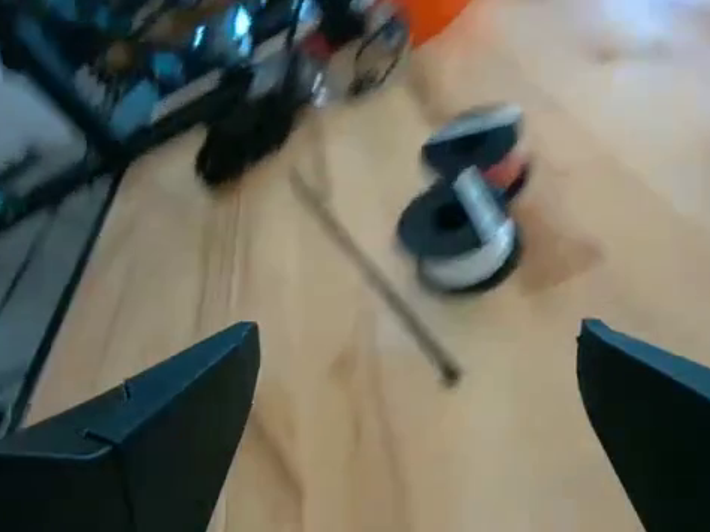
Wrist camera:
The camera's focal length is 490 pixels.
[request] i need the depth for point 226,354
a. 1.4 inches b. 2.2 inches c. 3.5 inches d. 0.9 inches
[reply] c.
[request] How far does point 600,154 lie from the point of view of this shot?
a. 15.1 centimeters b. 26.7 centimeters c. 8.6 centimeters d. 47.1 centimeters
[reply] b.
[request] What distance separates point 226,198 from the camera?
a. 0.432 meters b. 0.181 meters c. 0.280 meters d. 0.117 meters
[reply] a.
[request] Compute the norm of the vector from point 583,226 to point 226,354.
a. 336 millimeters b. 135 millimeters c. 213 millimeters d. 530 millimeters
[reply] c.
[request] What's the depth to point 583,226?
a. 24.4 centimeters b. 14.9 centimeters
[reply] a.
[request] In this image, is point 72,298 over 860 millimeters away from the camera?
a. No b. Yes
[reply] a.
